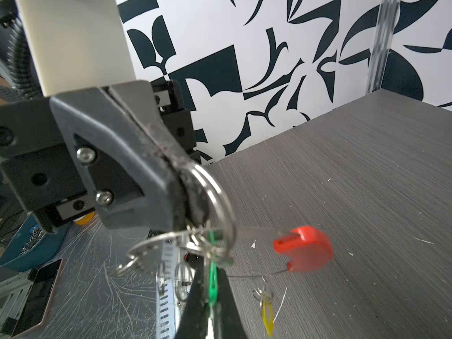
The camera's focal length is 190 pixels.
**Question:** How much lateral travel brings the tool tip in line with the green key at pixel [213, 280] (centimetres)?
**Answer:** right by 0.3 centimeters

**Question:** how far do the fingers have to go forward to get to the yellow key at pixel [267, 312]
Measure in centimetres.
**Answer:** 13.1 centimeters

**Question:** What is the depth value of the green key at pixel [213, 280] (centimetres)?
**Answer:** 8.2 centimeters

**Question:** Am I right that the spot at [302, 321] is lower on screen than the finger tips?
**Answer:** yes

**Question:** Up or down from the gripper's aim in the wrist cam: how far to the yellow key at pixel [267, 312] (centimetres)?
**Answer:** down by 27.0 centimeters

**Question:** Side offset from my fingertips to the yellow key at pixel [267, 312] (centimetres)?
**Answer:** right by 10.2 centimeters

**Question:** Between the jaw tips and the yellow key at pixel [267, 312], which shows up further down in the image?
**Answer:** the yellow key at pixel [267, 312]

